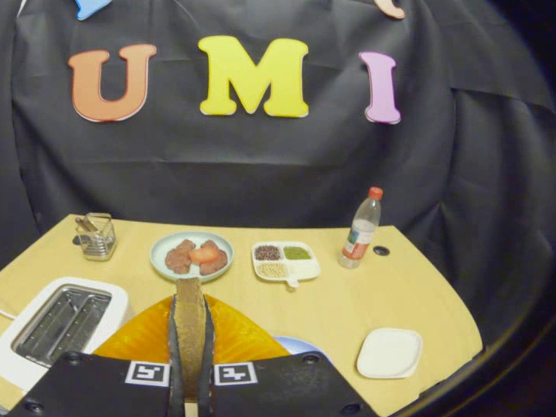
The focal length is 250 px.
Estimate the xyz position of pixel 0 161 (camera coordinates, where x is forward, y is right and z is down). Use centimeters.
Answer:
(41.3, -89.5, -16.1)

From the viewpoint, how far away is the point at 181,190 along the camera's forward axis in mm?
784

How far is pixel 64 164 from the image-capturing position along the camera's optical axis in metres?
0.611

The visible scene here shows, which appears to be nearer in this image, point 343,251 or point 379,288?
point 379,288

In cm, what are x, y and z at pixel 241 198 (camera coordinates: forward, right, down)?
(84.8, -12.4, -3.9)

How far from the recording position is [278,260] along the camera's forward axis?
1.991ft

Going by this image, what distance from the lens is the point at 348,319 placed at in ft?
1.513

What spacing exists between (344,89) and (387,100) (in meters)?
0.194

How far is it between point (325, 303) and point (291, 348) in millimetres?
181

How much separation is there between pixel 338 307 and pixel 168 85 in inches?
33.32

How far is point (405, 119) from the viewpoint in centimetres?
86.5

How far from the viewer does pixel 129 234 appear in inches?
24.93

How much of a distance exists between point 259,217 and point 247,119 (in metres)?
0.388

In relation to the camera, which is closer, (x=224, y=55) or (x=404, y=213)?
(x=224, y=55)

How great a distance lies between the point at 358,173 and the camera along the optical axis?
0.923 m

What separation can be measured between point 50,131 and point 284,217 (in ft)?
3.014

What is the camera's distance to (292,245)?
67.8 cm

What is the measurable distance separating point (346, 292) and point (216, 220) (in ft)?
1.732

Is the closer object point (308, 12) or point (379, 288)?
point (379, 288)

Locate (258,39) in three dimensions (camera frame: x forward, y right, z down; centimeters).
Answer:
(64.0, -1.1, -62.8)

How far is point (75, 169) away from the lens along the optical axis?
2.088 feet
